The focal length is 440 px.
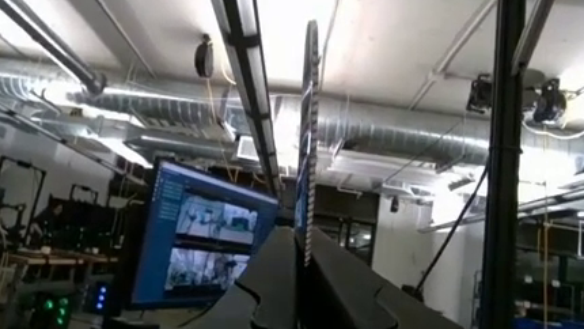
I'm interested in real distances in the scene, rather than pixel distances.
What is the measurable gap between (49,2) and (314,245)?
4.288 m

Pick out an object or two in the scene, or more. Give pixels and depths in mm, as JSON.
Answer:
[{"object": "monitor", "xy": [200, 242], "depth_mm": 1355}]

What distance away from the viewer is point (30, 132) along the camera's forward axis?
5.099 metres

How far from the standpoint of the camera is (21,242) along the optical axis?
4.576 meters

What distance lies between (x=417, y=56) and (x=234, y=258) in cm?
266.1

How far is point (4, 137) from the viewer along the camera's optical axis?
16.324 feet

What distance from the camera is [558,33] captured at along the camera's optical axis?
3.064 m

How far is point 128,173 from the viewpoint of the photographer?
543.9cm

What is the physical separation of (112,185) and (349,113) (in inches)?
122.92

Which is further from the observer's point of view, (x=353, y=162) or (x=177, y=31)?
(x=353, y=162)

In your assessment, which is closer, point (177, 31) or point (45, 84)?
point (177, 31)

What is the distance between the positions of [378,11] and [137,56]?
2415 mm

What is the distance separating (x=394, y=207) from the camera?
5.249 metres

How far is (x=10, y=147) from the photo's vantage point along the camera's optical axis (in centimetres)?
497.1

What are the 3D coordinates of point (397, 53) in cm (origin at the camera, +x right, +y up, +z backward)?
(82.6, 88.2, -359.3)

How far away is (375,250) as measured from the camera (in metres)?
5.058

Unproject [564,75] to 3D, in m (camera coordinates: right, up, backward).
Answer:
(2.026, 0.667, -3.474)

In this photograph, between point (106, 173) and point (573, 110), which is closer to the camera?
point (573, 110)
